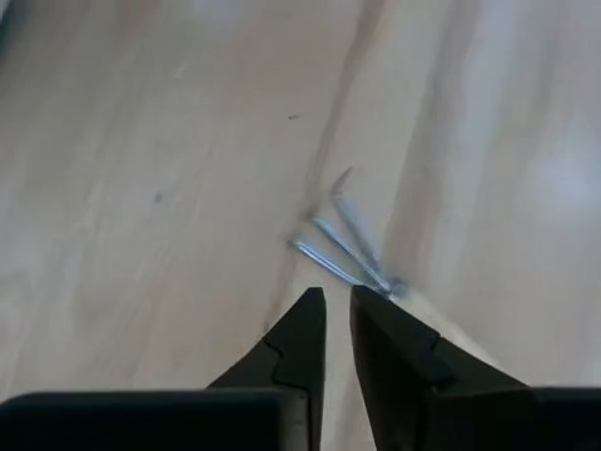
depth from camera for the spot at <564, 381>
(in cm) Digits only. 22.4
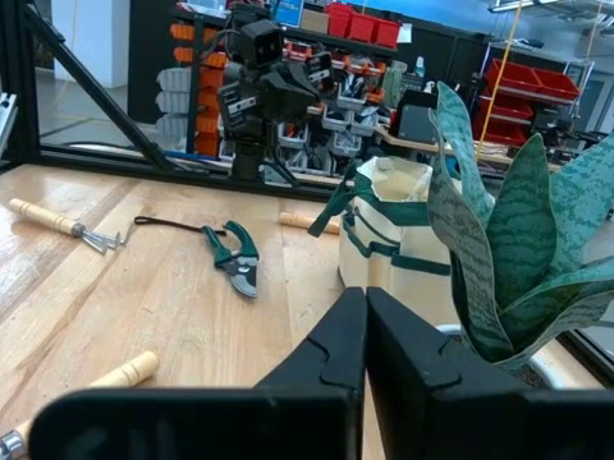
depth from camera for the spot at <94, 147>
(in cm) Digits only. 78.5
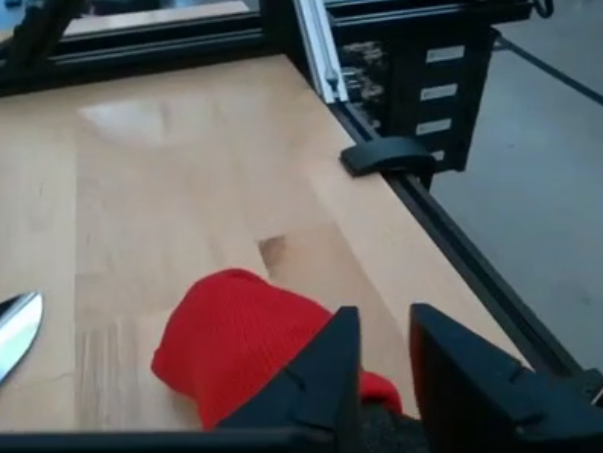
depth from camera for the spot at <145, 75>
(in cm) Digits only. 44.6
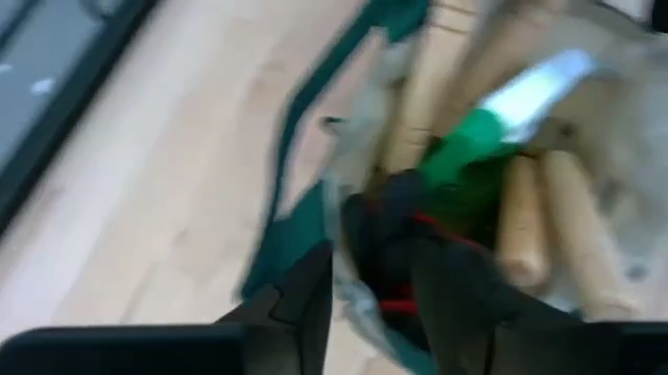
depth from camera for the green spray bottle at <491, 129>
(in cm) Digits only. 13.4
